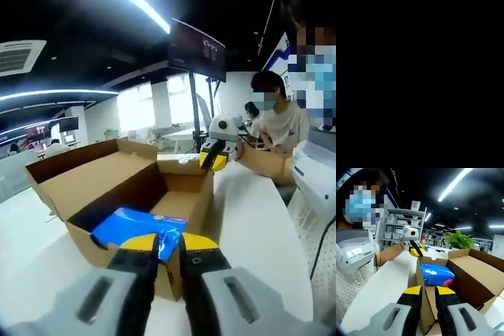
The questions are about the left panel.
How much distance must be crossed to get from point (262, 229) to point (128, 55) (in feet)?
12.21

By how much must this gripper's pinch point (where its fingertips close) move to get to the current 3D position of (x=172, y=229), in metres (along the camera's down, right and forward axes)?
(0.025, 0.010, 0.052)

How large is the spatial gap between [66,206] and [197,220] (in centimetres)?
19.8

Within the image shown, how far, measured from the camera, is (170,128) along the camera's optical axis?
4214 millimetres

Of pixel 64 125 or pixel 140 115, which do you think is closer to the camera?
pixel 64 125

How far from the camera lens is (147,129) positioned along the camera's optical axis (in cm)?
441.0

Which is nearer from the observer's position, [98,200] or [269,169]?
[98,200]

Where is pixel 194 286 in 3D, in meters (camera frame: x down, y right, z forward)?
(0.061, 0.014, 0.057)

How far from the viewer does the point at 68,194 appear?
20.6 cm

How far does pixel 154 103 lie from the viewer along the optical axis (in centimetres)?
449.2

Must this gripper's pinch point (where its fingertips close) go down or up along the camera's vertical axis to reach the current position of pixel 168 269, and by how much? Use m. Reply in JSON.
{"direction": "down", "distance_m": 0.034}

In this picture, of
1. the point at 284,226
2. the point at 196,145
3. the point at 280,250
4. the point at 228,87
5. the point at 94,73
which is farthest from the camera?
the point at 228,87

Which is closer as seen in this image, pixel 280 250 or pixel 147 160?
pixel 280 250

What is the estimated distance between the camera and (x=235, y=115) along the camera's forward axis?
35.4cm

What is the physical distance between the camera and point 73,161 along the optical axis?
1.001ft

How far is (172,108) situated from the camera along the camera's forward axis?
170.51 inches

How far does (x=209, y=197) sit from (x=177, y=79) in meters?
4.67

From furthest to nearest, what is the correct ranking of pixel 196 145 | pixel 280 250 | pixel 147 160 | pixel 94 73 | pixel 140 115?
pixel 140 115
pixel 94 73
pixel 196 145
pixel 147 160
pixel 280 250

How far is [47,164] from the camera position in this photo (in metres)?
0.24

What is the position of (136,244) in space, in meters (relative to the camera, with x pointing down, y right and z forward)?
(0.052, -0.021, 0.090)

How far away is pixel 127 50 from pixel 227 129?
3274 mm

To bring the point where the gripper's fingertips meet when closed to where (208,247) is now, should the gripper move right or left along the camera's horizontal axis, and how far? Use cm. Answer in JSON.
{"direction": "right", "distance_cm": 3.2}

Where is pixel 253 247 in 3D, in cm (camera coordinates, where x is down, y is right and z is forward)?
(12.6, 13.8, 18.4)

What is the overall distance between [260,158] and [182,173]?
10.53 inches

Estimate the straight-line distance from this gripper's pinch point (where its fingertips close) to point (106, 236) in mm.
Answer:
97

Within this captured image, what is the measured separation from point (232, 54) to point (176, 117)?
2564mm

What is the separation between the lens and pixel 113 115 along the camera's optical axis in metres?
5.02
